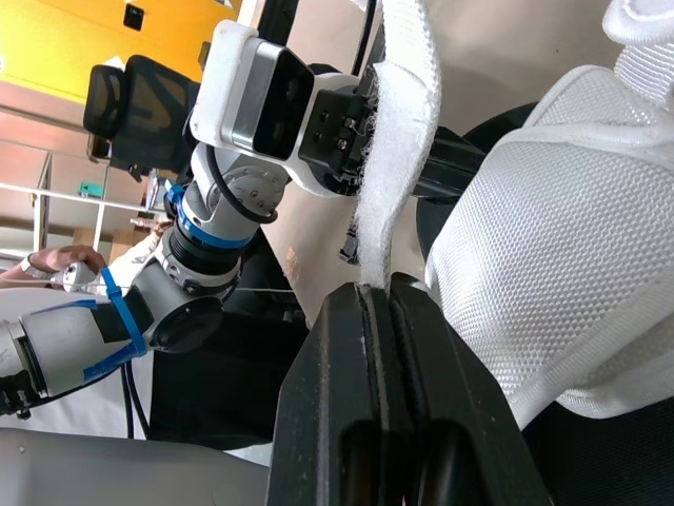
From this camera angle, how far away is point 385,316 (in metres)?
0.074

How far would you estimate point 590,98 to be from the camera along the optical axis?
0.128 m

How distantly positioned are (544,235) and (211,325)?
29.0cm

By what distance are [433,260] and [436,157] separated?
0.142ft

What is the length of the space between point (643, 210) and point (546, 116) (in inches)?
2.44

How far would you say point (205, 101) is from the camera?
16.0 cm

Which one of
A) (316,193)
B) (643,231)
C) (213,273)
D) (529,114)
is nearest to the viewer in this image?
(643,231)

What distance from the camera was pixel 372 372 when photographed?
61 millimetres

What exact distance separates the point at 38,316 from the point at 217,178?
0.160m

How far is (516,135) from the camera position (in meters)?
0.139

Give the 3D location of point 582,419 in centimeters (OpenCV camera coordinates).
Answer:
(8.1, 5.4, 13.4)

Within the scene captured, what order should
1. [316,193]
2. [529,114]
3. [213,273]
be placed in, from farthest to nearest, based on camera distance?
[213,273]
[316,193]
[529,114]

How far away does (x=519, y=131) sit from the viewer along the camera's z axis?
139 mm

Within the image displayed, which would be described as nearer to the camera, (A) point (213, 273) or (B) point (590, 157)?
(B) point (590, 157)

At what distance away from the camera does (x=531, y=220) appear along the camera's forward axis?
11.6 cm

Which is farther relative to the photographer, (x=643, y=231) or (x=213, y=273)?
(x=213, y=273)

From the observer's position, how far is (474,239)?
0.448 feet

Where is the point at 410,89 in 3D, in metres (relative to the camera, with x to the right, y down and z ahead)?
(0.014, -0.032, 0.079)

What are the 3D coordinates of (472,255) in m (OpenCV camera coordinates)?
(0.044, 0.000, 0.135)

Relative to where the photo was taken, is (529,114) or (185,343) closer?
(529,114)

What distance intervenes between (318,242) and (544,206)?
0.227m

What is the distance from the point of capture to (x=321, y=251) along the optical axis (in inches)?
12.64

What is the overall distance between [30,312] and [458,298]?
318 millimetres
